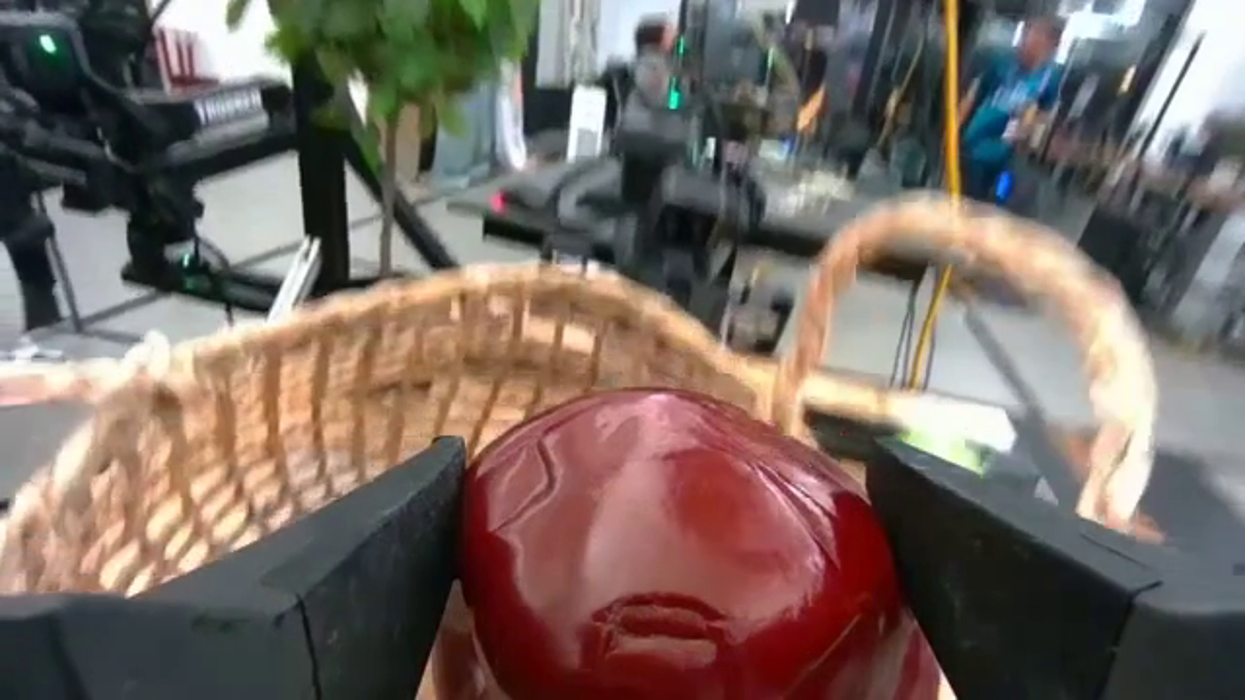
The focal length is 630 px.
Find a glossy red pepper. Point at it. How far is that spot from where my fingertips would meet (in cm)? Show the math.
Where the fingertips would meet: pixel (679, 461), depth ≈ 10.9 cm
Glossy red pepper: pixel (681, 574), depth ≈ 7.8 cm
Forward = object depth - fingertip depth = 7.8 - 10.9 = -3.1 cm
Right of the fingertips ≈ -0.3 cm
Down from the fingertips ≈ 0.9 cm
Straight-line distance = √(forward² + right² + down²) = √((-3.1)² + (-0.3)² + 0.9²) = 3.2 cm
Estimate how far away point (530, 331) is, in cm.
33.4
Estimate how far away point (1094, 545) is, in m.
0.067
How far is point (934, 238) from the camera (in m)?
0.175
